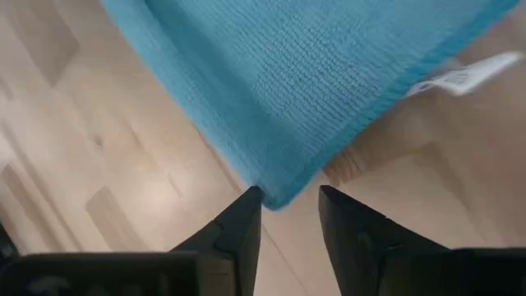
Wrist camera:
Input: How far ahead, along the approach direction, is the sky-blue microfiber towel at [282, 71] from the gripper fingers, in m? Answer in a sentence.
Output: In the gripper's forward direction, the gap from the tips to the sky-blue microfiber towel at [282, 71] measures 0.018 meters.
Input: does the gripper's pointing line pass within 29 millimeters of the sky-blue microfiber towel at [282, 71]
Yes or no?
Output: No
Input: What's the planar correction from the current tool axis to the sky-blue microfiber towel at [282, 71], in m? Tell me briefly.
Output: Shift 0.003 meters left and 0.047 meters up.
